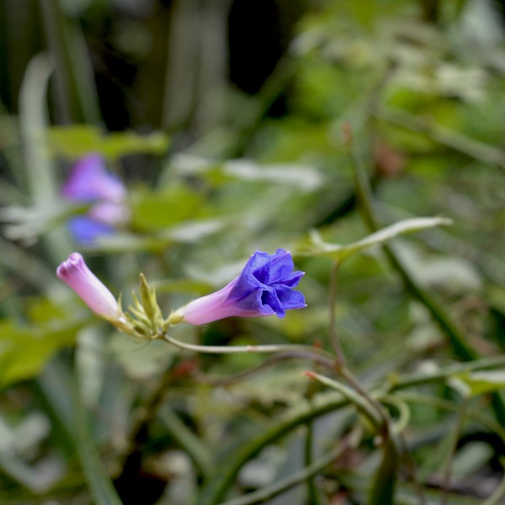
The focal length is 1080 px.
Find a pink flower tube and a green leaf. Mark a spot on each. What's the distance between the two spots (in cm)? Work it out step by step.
Pink flower tube: pixel (88, 286), depth ≈ 35.7 cm
Green leaf: pixel (370, 239), depth ≈ 38.3 cm
Offset in the image plane ≈ 9.7 cm
Depth offset = 38.3 - 35.7 = 2.6 cm
Total distance = sqrt(offset in the image plane^2 + depth offset^2) = sqrt(9.7^2 + 2.6^2) = 10.0 cm
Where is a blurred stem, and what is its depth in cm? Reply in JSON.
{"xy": [401, 268], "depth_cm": 46.3}
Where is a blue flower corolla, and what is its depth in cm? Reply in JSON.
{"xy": [251, 291], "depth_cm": 34.4}
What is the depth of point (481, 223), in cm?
68.6
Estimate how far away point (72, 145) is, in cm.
60.9
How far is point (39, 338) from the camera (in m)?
0.47
